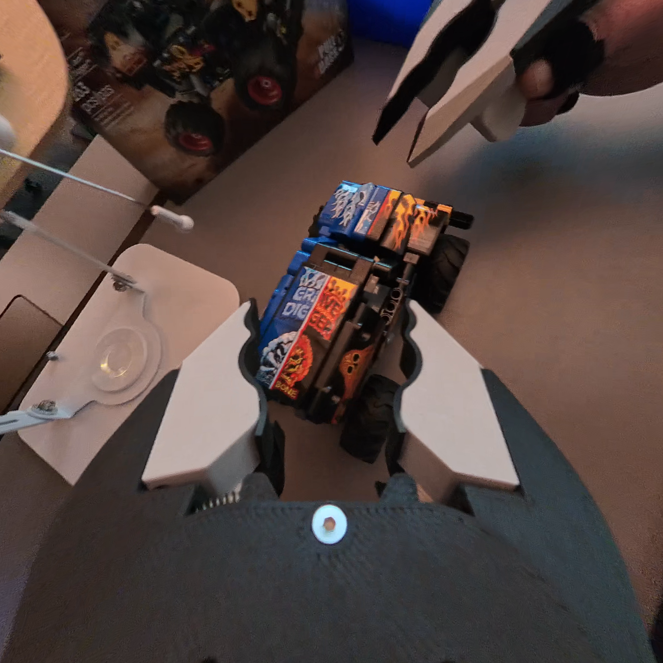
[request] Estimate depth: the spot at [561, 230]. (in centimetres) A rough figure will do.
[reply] About 22 cm
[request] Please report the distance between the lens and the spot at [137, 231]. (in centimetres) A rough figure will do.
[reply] About 32 cm
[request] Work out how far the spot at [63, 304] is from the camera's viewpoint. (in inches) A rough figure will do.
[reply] About 12 in
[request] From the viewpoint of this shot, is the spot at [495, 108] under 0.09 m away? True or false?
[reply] False
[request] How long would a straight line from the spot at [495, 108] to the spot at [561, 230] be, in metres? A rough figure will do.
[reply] About 0.12 m
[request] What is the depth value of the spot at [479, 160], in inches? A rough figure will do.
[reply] About 10 in
